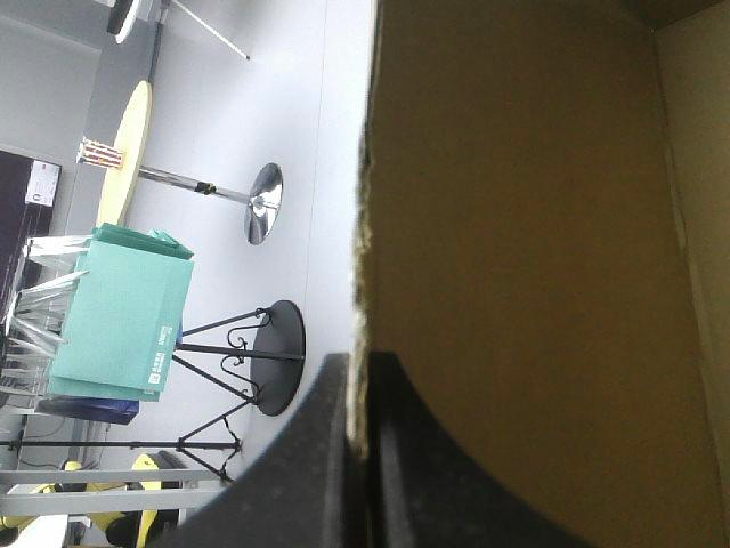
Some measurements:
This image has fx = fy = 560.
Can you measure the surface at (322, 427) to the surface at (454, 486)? 0.9 inches
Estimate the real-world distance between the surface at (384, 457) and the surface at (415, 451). 0.2 inches
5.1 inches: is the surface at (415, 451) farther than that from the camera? nope
